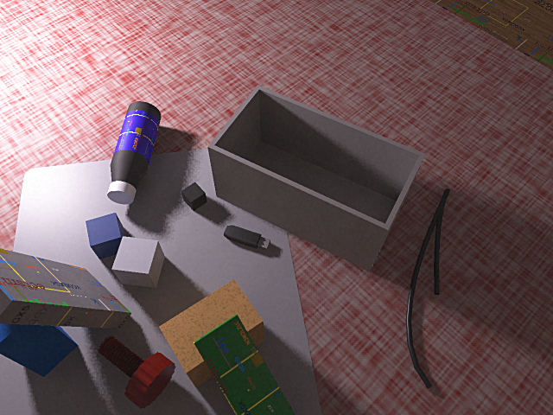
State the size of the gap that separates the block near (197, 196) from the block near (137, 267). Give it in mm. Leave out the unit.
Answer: 66
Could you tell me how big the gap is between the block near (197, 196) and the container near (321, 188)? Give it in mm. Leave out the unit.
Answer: 13
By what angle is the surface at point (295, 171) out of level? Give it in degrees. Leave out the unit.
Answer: 0
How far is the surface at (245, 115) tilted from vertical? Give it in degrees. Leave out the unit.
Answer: 0
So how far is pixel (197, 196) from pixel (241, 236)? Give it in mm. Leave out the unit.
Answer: 72
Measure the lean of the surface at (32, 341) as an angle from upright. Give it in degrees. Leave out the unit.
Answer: 0
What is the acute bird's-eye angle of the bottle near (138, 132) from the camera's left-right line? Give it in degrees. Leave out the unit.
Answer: 86
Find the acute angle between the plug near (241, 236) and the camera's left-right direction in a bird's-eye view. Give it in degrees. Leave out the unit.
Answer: 20
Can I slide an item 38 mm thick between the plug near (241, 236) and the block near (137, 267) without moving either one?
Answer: Yes.
